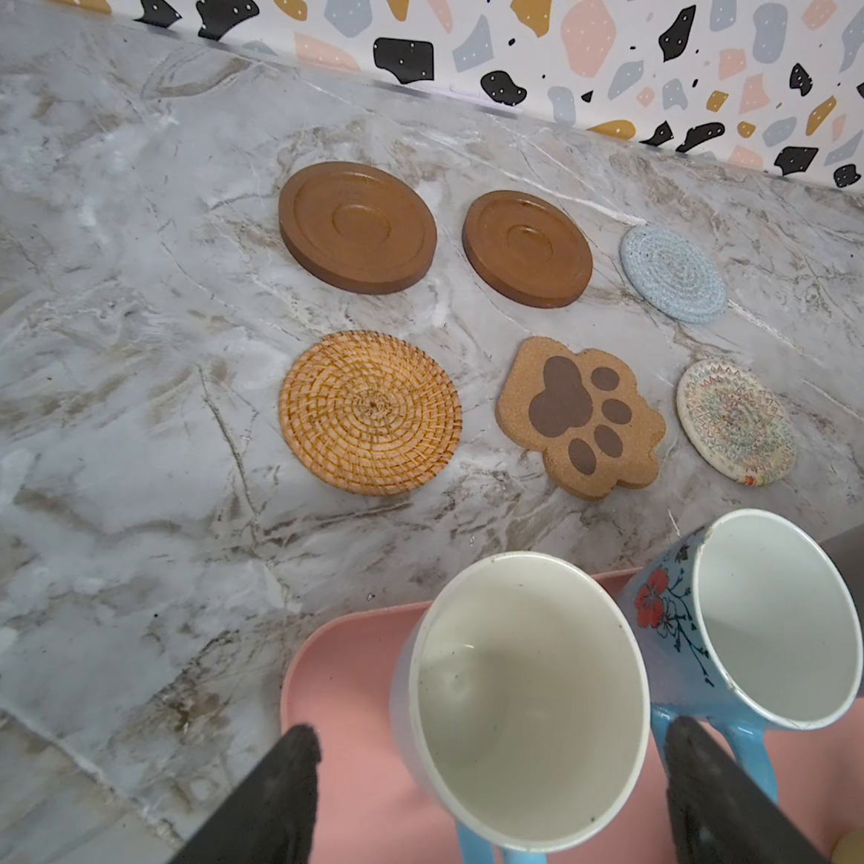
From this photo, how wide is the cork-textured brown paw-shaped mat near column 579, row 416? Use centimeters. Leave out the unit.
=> 12.4
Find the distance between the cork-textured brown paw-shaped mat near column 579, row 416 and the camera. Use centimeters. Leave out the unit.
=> 34.3
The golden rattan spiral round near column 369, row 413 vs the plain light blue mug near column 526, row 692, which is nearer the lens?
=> plain light blue mug
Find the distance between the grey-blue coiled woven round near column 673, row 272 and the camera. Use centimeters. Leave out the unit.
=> 44.7
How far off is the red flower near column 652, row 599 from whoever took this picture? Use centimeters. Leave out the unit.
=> 21.4
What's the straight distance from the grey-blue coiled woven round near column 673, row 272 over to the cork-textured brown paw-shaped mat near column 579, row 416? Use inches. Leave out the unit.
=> 7.7
